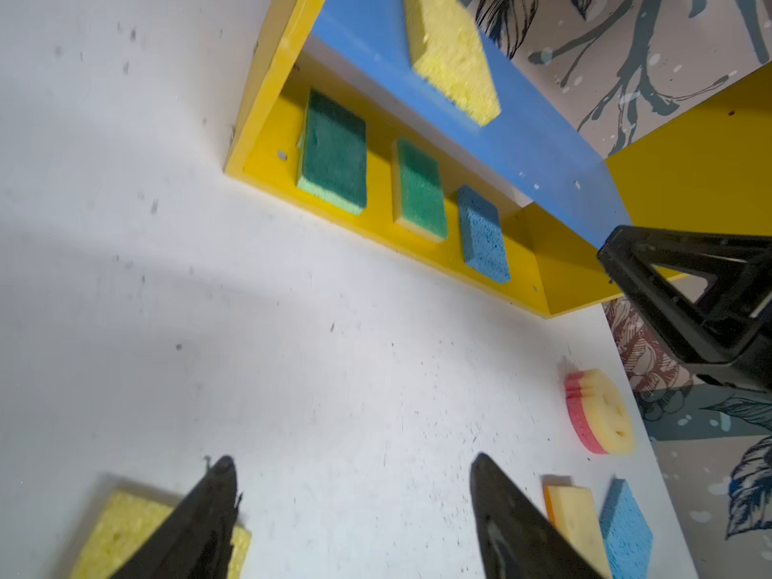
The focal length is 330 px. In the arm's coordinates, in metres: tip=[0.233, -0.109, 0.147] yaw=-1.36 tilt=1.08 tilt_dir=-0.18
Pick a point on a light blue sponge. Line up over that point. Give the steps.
Light blue sponge: at (484, 235)
Going straight down, the gripper lands at: (217, 466)
Error right in the picture ≈ 0.294 m
Error up in the picture ≈ 0.256 m
Picture right, in the arm's axes = (cos(yaw), sin(yaw)) = (cos(-1.36), sin(-1.36)) = (0.209, -0.978)
Picture up, in the arm's axes = (-sin(yaw), cos(yaw)) = (0.978, 0.209)
Move = error right * picture right + error up * picture up = 0.294 * (0.209, -0.978) + 0.256 * (0.978, 0.209) = (0.312, -0.234) m
Target = tip + move = (0.233, -0.109) + (0.312, -0.234) = (0.545, -0.343) m
Distance to move = sqrt(0.312^2 + (-0.234)^2) = 0.390 m
Already lined up (within 0.02 m)? 0.390 >= 0.02, so no
